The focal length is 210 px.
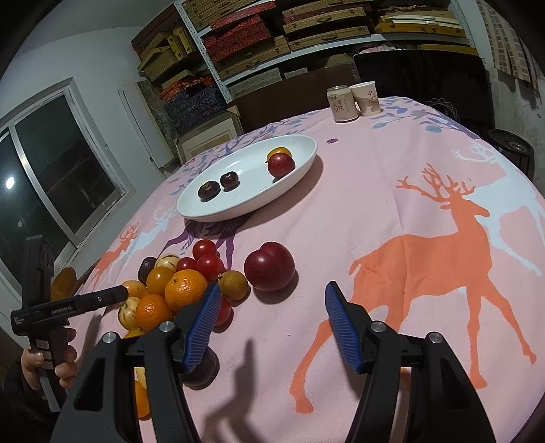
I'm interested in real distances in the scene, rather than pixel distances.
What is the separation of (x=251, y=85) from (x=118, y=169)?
44.88 inches

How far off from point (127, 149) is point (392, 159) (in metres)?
1.686

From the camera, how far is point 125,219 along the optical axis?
1229 mm

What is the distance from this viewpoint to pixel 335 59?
3.239 feet

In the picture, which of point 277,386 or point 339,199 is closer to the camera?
point 277,386

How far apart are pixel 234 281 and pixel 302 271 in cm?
6.0

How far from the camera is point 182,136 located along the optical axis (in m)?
1.498

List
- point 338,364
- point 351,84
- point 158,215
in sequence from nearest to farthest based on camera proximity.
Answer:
1. point 338,364
2. point 158,215
3. point 351,84

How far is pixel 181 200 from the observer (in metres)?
0.346

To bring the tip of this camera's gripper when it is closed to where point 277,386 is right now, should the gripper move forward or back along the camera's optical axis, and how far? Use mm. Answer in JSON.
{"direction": "back", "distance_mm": 18}

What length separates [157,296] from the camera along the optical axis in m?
0.179

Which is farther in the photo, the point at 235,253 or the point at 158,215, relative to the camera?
the point at 158,215

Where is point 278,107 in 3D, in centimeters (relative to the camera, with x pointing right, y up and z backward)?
(3.0, 84.2, -124.2)

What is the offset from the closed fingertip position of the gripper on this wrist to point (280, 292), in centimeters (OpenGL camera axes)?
(0.4, -1.4, -4.3)

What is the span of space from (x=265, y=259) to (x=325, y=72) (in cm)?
137.5

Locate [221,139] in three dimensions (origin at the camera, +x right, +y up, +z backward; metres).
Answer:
(-0.391, 0.695, -1.422)

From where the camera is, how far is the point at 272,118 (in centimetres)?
129.5

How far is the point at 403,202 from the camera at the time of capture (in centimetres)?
18.2

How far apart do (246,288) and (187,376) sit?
0.093m

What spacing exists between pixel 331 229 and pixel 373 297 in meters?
0.087

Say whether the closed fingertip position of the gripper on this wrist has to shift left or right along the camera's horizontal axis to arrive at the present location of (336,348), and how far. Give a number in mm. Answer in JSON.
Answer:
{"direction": "right", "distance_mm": 40}

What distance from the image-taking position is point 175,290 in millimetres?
172

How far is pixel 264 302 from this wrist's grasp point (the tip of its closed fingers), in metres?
0.049

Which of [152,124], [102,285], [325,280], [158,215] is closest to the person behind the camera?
[325,280]

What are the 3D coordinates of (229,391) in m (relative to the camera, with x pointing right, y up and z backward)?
(-0.033, -0.115, -0.118)

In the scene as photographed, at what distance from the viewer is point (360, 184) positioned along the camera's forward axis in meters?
0.238

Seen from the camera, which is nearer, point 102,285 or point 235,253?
point 235,253
